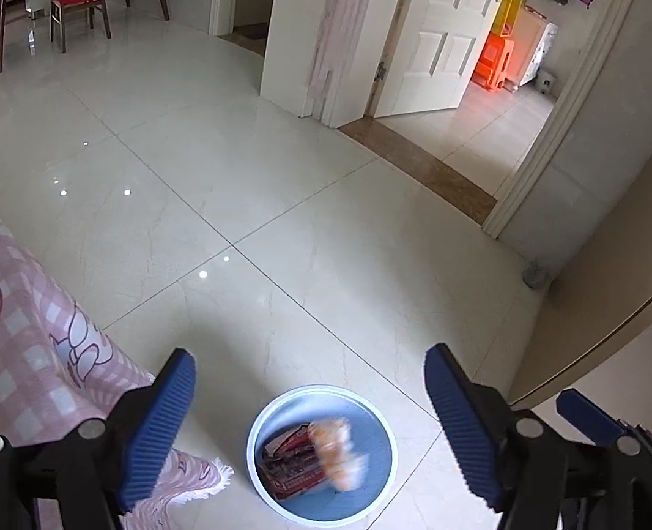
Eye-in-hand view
Query: Figure out whether the open doorway at (465, 48) or the red printed wrapper at (288, 466) is nearer the camera. Tell me briefly.
Result: The nearer one is the red printed wrapper.
Query: Which is nearer in depth, point (310, 11) or the round blue bin at (370, 503)? Tell me briefly.
Result: the round blue bin at (370, 503)
Query: What's the 3D distance the open doorway at (465, 48) to the round blue bin at (370, 503)? Tell me briefly.
Result: Straight line: 2146 mm.
Query: how far apart point (310, 11) and the red printed wrapper at (288, 466)
Tell me briefly.
Result: Best guess: 1547 mm.
Query: Camera distance of point (240, 231)? Tell me briefly.
Result: That's 1129 mm.
Query: Estimate the camera's range to point (235, 180). Tell me briefly.
Result: It's 1270 mm away.
Query: Estimate the distance from the camera to point (610, 396). Tell me briefly.
Result: 559 mm or so.
Query: Point (172, 64) is less than 910 mm from camera, true?
Result: no
